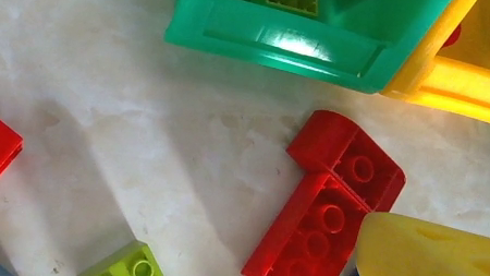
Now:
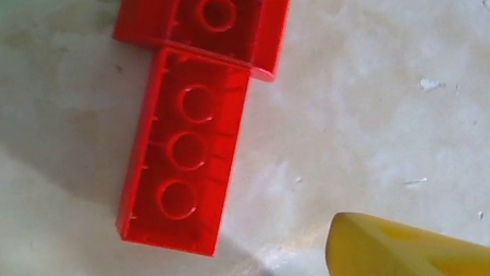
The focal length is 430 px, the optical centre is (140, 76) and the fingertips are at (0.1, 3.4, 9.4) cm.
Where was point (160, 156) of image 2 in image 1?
[298, 240]
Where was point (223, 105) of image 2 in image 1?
[348, 228]
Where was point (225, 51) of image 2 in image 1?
[360, 195]
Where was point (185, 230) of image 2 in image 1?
out of view
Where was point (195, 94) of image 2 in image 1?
[333, 212]
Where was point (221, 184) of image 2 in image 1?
out of view
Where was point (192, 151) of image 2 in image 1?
[318, 247]
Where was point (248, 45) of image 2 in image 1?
[375, 199]
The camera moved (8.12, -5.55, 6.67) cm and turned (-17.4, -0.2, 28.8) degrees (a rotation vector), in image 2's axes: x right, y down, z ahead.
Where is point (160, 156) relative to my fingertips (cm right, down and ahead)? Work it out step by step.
In image 1: (298, 240)
Lens distortion: small
With the camera's turn undone = (298, 240) rotated by (17.4, 0.2, -28.8) degrees = (320, 16)
Disparity in x = 320 - 160 = 160 px
Pixels from centre = 320 - 140 = 180 px
Depth = (focal length × move right - pixels from centre × move ahead) / disparity = (430 × 8.12 - 180 × 6.67) / 160 = (3491.6 - 1200.6) / 160 = 2291 / 160 = 14.3 cm
Right of the camera = (x - centre x) × depth / focal length = (160 - 140) × 14.3 / 430 = 0.7 cm
Down from the camera = (y - centre y) × depth / focal length = (156 - 76) × 14.3 / 430 = 2.7 cm
Offset = (right, down, depth) - fingertips = (0.7, 2.7, 14.3) - (0.1, 3.4, 9.4) = (0.6, -0.7, 4.9) cm
Between the fingers? no
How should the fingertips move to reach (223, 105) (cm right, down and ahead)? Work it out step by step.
In image 1: (348, 228)
Lens distortion: small
With the camera's turn undone = (348, 228) rotated by (17.4, 0.2, -28.8) degrees = (360, -18)
Disparity in x = 360 - 223 = 137 px
Pixels from centre = 360 - 140 = 220 px
Depth = (focal length × move right - pixels from centre × move ahead) / disparity = (430 × 8.12 - 220 × 6.67) / 137 = (3491.6 - 1467.4) / 137 = 2024.2 / 137 = 14.8 cm
Right of the camera = (x - centre x) × depth / focal length = (223 - 140) × 14.8 / 430 = 2.9 cm
Down from the camera = (y - centre y) × depth / focal length = (105 - 76) × 14.8 / 430 = 1.0 cm
Offset = (right, down, depth) - fingertips = (2.9, 1.0, 14.8) - (0.1, 3.4, 9.4) = (2.8, -2.4, 5.4) cm
Between the fingers? no
